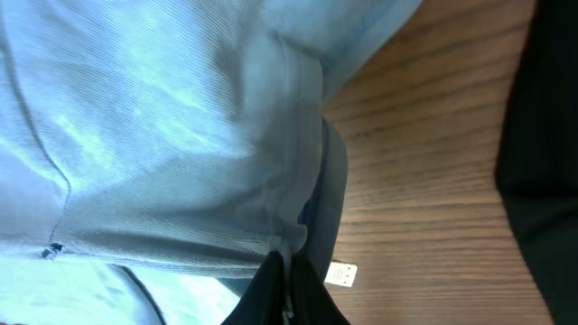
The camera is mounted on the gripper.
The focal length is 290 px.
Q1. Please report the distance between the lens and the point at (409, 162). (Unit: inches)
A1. 6.0 in.

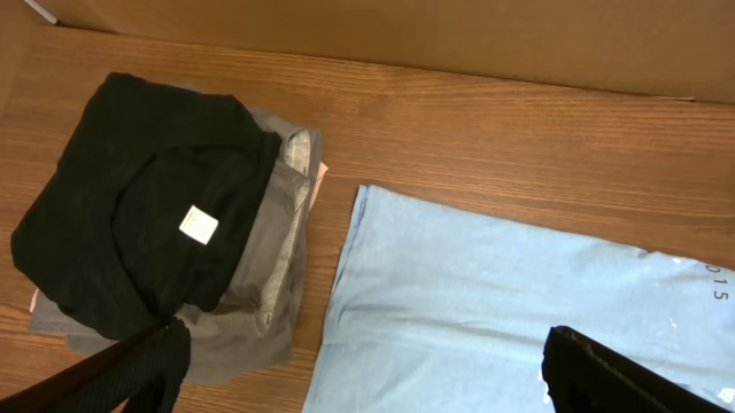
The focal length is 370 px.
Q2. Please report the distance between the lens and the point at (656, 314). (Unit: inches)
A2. 17.3 in.

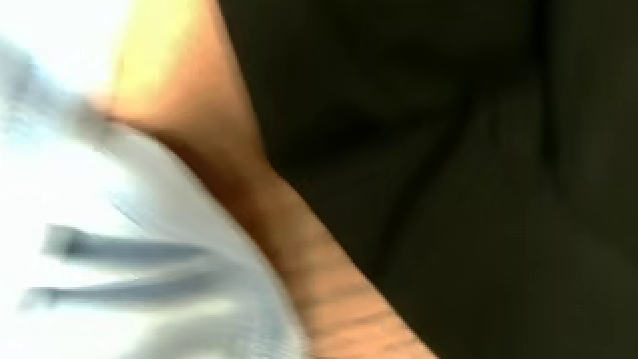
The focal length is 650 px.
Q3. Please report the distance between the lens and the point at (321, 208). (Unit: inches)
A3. 6.2 in.

